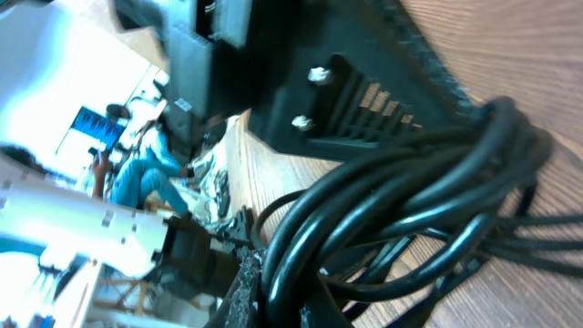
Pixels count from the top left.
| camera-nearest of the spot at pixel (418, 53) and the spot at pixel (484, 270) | the spot at pixel (418, 53) |
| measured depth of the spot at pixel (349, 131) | 11 centimeters |
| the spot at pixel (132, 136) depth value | 295 centimeters |
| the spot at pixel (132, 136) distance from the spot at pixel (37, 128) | 87 centimeters |
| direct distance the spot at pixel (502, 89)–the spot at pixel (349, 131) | 29 centimeters |
